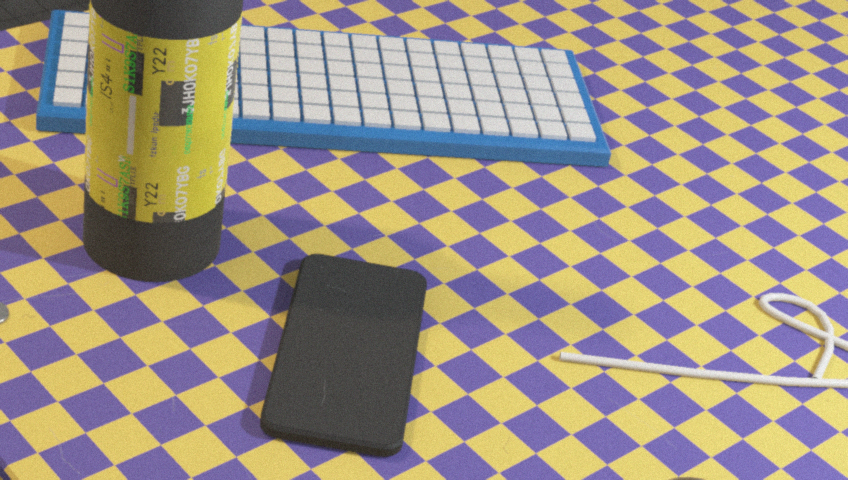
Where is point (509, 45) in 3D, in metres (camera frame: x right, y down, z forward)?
(0.060, -0.135, 1.106)

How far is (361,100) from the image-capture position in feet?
3.328

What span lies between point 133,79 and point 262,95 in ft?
0.710

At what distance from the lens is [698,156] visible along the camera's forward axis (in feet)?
3.448

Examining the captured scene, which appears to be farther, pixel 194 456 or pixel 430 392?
pixel 430 392

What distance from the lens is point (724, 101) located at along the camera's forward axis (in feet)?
3.664

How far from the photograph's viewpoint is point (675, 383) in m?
0.856

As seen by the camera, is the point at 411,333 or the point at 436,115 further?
the point at 436,115

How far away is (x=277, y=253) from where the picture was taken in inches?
35.28

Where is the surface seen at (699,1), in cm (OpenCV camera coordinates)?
(21.5, -18.6, 124.0)

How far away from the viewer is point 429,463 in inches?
30.62

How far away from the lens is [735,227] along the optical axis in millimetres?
989

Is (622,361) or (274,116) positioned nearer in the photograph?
(622,361)

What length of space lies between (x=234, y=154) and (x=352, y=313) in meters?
0.170

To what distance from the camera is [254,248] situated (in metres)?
0.897

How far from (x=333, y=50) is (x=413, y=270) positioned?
227 millimetres

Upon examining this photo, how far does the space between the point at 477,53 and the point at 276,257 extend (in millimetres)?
263

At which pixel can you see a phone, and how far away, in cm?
(346,356), 82.0 cm
